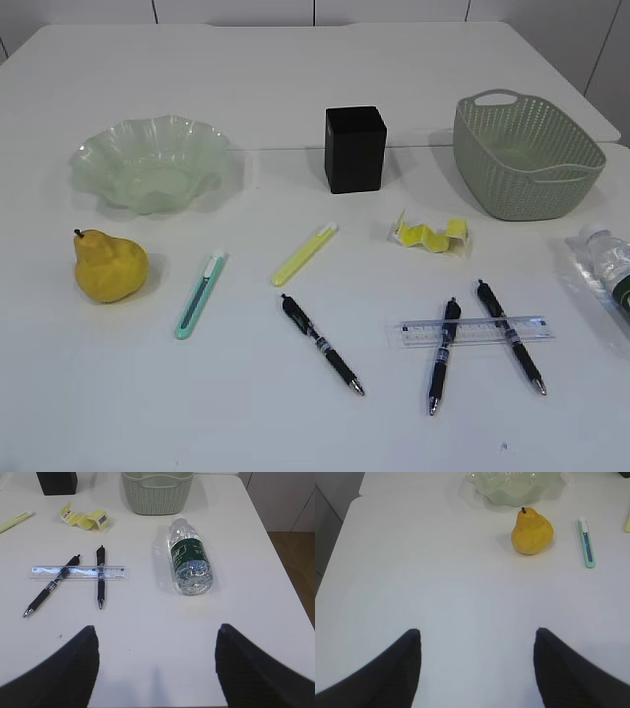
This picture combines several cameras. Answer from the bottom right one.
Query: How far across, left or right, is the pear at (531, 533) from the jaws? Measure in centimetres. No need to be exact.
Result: right 10 cm
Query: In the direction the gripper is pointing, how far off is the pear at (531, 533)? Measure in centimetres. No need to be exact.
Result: 32 cm
